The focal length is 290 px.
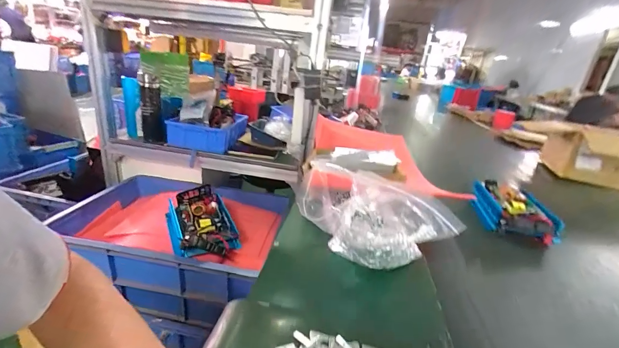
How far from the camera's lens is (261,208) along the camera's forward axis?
105.1cm

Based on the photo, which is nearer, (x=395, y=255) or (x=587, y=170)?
(x=395, y=255)

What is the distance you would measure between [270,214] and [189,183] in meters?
0.314

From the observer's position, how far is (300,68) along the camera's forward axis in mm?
852

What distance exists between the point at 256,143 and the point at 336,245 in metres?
0.628

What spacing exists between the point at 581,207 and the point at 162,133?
143.9cm

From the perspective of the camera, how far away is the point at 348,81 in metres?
2.683

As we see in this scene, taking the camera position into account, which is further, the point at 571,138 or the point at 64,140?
the point at 64,140

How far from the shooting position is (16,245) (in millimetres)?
212

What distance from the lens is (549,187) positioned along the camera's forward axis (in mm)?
1124

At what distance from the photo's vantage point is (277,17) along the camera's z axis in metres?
0.747

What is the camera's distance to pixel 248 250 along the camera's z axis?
792mm

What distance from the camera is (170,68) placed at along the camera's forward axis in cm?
103.4

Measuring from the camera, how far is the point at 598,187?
101.7cm

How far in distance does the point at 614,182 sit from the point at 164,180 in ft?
5.018

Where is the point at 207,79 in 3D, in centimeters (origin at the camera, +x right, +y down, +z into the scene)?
(-84.1, -77.7, 243.3)

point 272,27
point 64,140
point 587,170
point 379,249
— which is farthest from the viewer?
point 64,140

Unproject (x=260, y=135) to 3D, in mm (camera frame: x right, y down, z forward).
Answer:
(-177, -139, 1071)

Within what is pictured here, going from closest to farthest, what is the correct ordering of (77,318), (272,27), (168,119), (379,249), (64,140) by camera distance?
(77,318) → (379,249) → (272,27) → (168,119) → (64,140)

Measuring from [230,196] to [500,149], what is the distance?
1.378 metres

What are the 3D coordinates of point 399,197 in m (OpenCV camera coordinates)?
(0.140, 0.036, 0.459)

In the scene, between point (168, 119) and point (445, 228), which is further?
point (168, 119)

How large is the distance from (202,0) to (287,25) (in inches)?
8.29
